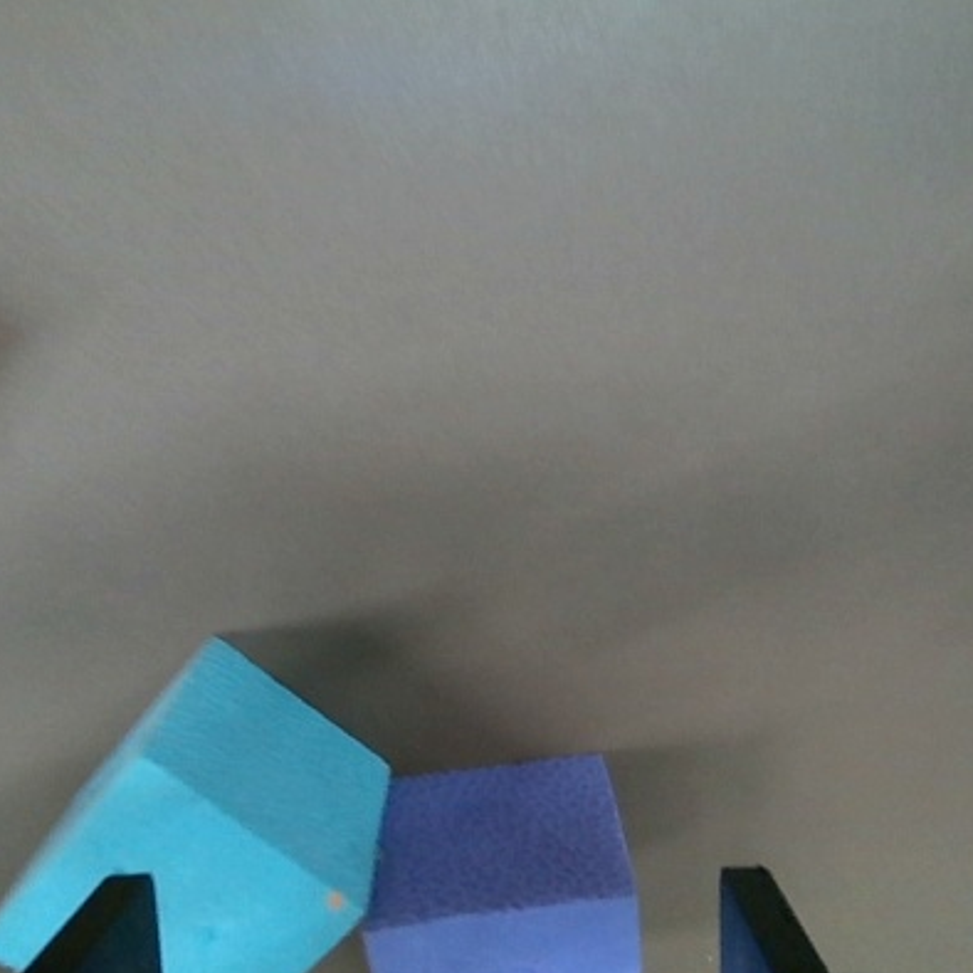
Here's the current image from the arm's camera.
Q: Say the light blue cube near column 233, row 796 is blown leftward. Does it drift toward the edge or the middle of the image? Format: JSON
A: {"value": "the edge"}
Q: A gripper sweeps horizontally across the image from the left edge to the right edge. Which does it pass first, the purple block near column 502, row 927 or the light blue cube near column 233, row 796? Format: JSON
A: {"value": "the light blue cube"}
